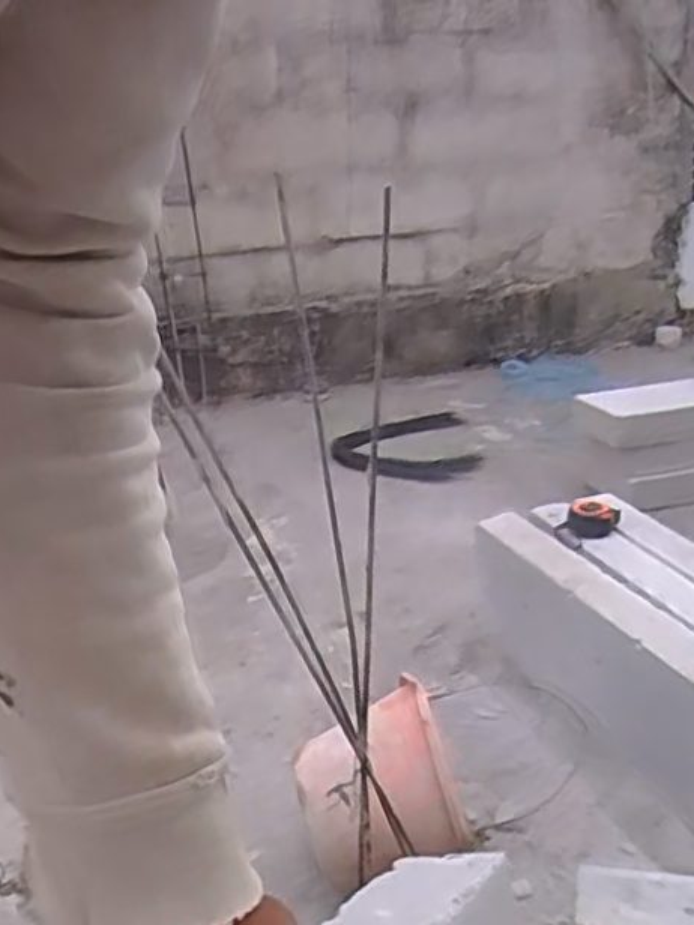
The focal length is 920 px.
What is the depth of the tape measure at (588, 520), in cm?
144.7
